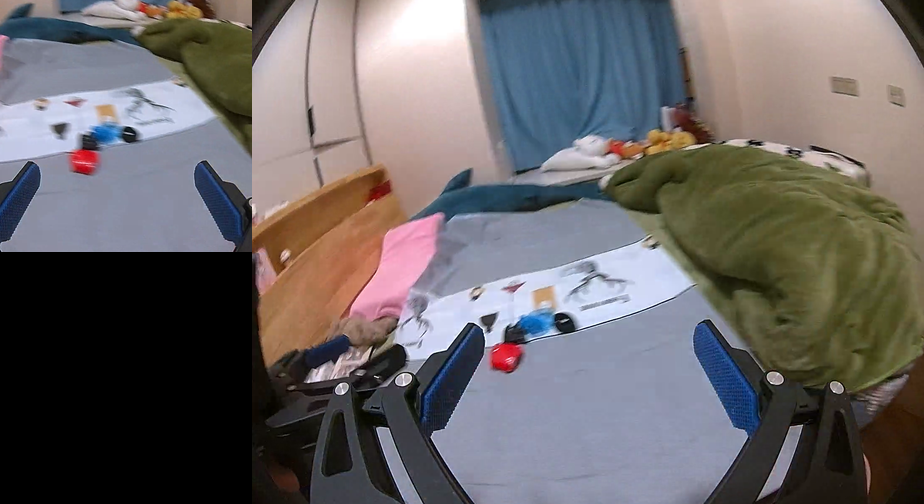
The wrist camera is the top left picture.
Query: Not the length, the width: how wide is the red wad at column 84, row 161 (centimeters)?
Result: 8
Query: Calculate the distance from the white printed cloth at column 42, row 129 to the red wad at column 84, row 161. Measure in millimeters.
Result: 201
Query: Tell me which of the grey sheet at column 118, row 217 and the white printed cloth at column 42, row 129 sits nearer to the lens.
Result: grey sheet
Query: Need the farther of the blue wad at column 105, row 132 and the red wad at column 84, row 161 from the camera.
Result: blue wad
